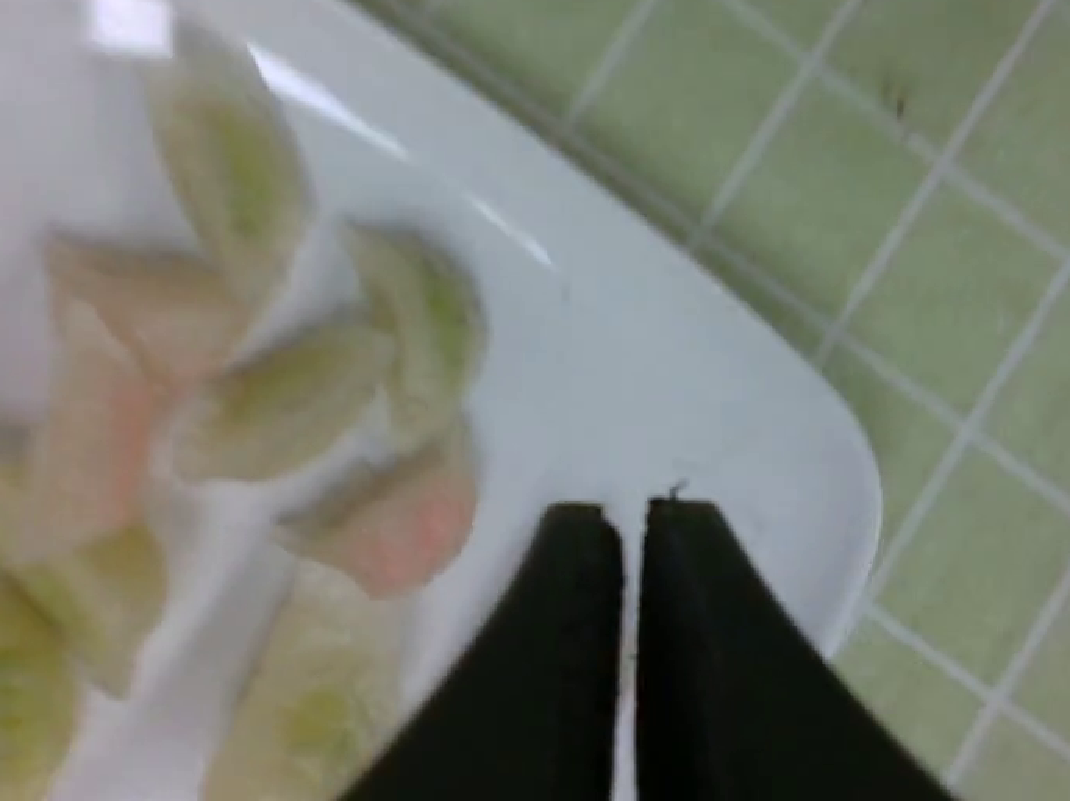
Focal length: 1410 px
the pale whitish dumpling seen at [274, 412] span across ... 2.4 centimetres
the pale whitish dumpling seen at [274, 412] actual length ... 5.3 centimetres
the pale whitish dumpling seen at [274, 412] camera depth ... 30.6 centimetres
